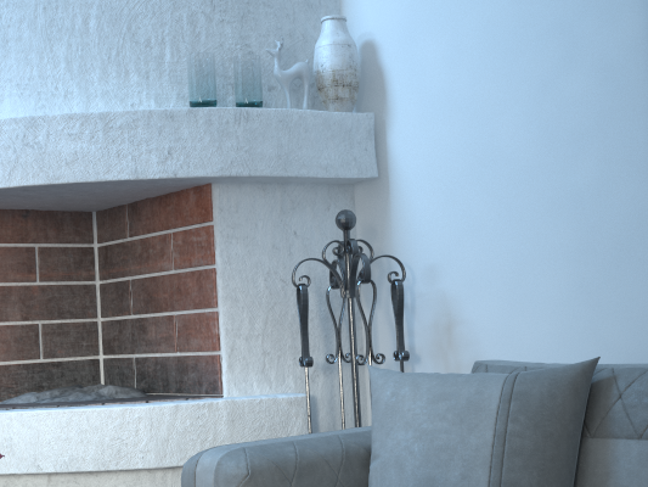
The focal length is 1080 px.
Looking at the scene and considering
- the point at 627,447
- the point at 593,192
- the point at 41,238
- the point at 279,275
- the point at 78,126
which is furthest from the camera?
the point at 41,238

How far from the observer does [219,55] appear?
3674 millimetres

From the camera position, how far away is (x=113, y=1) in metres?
3.60

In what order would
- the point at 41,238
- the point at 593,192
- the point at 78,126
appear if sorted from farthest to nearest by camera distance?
the point at 41,238, the point at 78,126, the point at 593,192

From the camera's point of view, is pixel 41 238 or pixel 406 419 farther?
pixel 41 238

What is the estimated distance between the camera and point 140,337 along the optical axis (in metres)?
3.91

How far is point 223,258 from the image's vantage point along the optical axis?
3576 mm

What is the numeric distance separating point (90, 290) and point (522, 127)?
5.80 feet

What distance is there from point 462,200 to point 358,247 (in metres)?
0.39

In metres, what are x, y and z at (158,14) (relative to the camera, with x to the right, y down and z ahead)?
(-0.56, -0.77, 3.63)

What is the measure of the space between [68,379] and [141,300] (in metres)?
0.44

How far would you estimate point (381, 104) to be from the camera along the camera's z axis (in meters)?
3.78

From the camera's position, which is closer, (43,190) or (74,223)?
(43,190)

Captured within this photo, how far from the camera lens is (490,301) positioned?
341 cm

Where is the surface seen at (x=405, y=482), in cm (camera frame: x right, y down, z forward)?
(17, 51, 228)

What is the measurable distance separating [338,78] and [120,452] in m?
1.44

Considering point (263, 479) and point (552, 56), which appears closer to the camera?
point (263, 479)

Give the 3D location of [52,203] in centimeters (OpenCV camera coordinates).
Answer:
(-98, -14, 385)

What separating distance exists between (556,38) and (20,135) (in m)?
1.68

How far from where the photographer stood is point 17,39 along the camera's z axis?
11.8ft

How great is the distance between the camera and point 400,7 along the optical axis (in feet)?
12.2

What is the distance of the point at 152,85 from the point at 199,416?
111 cm

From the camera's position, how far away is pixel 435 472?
88.8 inches
